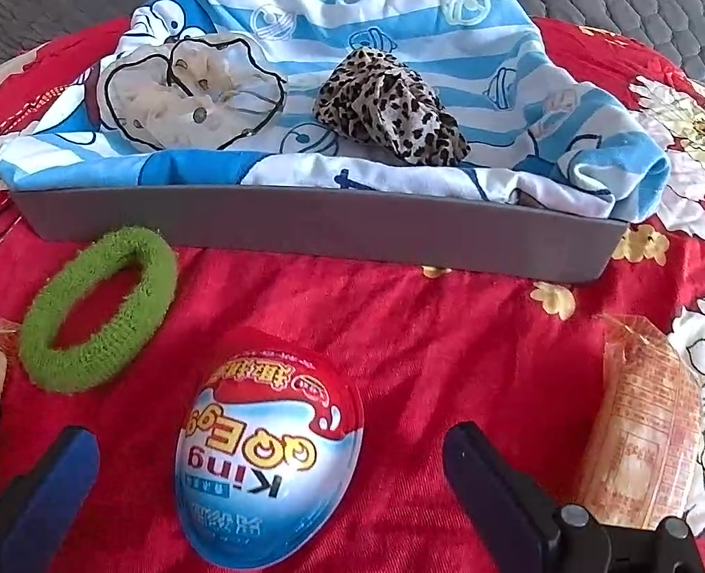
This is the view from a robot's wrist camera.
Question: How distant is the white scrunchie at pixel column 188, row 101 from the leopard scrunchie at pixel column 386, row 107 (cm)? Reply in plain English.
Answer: The white scrunchie at pixel column 188, row 101 lies at a distance from the leopard scrunchie at pixel column 386, row 107 of about 10.8 cm.

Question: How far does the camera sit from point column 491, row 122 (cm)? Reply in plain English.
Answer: The camera's distance to point column 491, row 122 comes out to 23.9 cm.

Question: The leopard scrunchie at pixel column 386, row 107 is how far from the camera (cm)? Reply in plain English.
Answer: The leopard scrunchie at pixel column 386, row 107 has a depth from the camera of 18.0 cm.

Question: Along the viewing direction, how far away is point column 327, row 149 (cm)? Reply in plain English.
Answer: Along the camera's viewing axis, point column 327, row 149 is 22.1 cm out.

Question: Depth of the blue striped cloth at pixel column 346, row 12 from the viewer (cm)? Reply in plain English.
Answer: The image puts the blue striped cloth at pixel column 346, row 12 at a depth of 26.7 cm.

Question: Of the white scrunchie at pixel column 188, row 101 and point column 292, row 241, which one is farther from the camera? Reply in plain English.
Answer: Ranking point column 292, row 241 and the white scrunchie at pixel column 188, row 101 by depth, the farther comes out as the white scrunchie at pixel column 188, row 101.

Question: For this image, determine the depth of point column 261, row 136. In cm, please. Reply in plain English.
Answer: The camera's distance to point column 261, row 136 comes out to 22.5 cm.

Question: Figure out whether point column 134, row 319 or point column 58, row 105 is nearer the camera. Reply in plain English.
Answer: In this photo, of point column 58, row 105 and point column 134, row 319, the one closer to the camera is point column 134, row 319.

